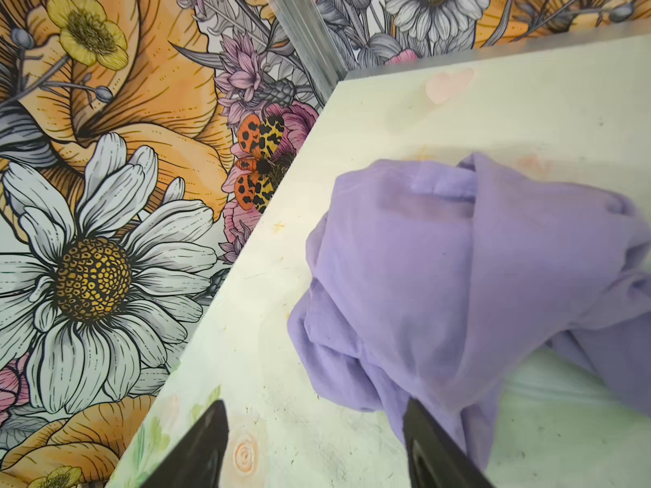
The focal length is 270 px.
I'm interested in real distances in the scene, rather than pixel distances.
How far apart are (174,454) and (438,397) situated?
0.402 feet

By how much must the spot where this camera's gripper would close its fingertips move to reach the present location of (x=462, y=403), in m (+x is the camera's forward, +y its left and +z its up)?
(0.039, -0.071, -0.017)

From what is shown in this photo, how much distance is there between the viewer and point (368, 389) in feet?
0.658

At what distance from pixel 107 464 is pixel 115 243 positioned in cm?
33.0

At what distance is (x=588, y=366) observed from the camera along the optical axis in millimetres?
146

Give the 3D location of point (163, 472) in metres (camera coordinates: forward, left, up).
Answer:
(0.060, 0.038, -0.050)

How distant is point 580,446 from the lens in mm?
155

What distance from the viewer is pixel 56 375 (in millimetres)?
323

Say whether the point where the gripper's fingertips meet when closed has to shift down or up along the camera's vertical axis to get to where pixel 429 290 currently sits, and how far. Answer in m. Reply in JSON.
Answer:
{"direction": "up", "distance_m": 0.031}

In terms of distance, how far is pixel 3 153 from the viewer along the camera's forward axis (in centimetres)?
25.6

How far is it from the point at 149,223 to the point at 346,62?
0.397 metres

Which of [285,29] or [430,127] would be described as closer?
[430,127]

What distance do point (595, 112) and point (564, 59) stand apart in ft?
0.223

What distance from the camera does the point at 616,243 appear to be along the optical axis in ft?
0.390

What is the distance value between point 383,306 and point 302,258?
179 mm

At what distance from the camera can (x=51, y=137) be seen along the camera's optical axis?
27.7 centimetres

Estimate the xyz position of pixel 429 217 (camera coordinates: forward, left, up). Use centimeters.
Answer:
(16.7, -6.1, 1.4)

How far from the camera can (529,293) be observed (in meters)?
0.121

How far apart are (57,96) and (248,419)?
366 millimetres

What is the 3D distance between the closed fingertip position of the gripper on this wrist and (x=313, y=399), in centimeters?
17.7

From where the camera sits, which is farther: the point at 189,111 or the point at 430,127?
the point at 189,111

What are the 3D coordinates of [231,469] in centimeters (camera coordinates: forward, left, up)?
(26.1, 9.5, -21.2)

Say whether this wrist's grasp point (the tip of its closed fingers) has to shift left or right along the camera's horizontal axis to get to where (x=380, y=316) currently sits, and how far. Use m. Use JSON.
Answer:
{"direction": "right", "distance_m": 0.039}

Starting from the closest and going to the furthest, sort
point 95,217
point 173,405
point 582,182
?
1. point 582,182
2. point 95,217
3. point 173,405

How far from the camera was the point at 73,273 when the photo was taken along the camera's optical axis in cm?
31.4

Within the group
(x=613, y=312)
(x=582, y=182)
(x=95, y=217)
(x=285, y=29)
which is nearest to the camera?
(x=613, y=312)

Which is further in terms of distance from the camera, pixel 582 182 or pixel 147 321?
pixel 147 321
